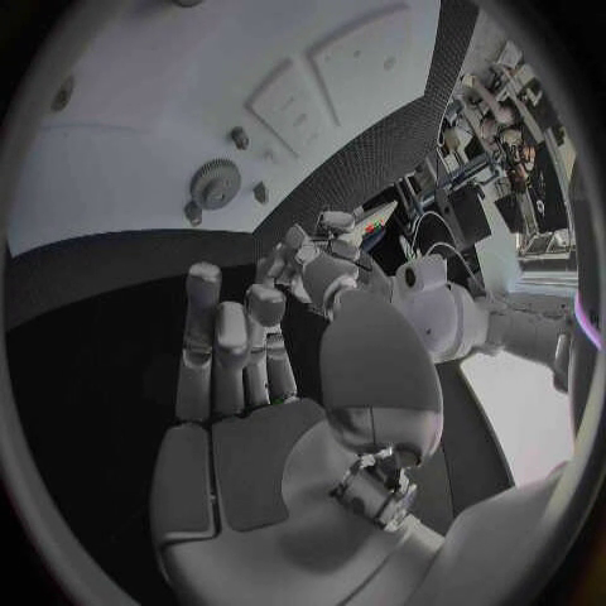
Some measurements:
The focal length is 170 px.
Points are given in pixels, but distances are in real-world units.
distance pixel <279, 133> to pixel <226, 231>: 18 centimetres
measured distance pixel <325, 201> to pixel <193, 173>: 33 centimetres
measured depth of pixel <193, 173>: 14 centimetres
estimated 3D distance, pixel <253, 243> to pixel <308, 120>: 28 centimetres
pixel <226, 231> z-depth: 29 centimetres
